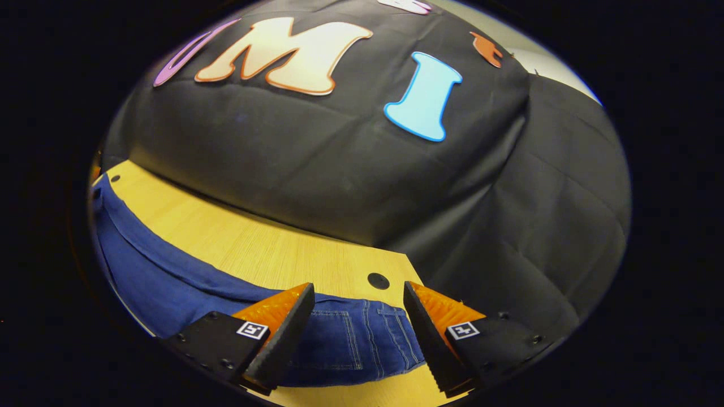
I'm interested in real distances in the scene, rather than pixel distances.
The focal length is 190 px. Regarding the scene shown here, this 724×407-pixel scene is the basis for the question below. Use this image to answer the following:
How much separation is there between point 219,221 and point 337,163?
29.6 cm

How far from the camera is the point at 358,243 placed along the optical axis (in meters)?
0.484

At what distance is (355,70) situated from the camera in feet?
0.827

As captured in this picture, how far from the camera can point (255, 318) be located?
0.071 m

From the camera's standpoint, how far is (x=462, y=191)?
51.1cm

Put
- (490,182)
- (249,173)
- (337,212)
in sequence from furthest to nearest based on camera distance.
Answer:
(490,182), (337,212), (249,173)

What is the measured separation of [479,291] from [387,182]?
21.87 inches

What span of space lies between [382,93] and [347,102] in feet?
0.258

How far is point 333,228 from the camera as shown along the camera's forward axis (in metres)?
0.424

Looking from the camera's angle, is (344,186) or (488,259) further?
(488,259)

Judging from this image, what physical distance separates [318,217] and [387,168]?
0.636ft

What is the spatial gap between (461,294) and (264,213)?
720 mm

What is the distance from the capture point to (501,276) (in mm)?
444

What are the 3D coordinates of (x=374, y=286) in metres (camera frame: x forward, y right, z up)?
(0.345, 0.023, -0.187)

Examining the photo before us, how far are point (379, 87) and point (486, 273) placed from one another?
2.332ft

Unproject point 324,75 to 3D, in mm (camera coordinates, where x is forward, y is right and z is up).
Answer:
(243, -72, 279)

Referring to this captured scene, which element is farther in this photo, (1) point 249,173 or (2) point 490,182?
(2) point 490,182

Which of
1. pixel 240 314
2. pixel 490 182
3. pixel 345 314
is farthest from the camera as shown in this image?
pixel 490 182

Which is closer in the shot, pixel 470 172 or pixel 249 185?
pixel 249 185

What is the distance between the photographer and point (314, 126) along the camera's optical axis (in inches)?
11.45

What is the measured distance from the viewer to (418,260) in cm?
60.7

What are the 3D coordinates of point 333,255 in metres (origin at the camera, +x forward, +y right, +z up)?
(0.392, -0.067, -0.123)

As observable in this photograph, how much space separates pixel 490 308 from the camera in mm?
416
